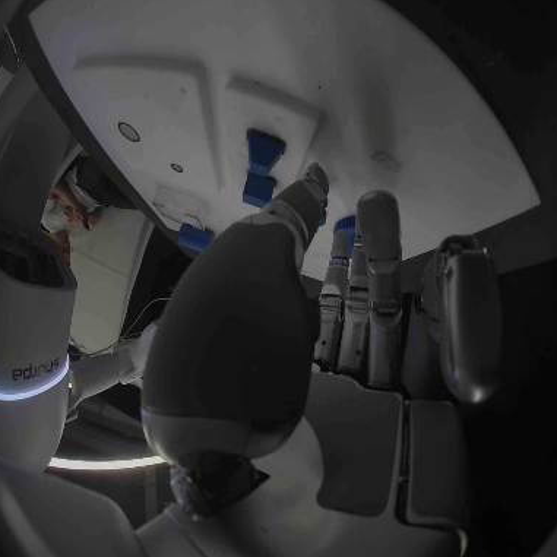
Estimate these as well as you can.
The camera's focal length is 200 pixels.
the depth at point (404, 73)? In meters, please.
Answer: 0.056 meters
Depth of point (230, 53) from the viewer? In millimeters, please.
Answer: 71 millimeters
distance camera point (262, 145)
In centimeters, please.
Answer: 10.7 centimeters
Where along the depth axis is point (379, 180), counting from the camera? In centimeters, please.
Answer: 12.4 centimeters
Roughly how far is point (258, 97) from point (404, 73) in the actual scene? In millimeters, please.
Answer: 71 millimeters
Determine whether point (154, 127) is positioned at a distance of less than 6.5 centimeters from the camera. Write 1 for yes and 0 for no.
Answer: 0
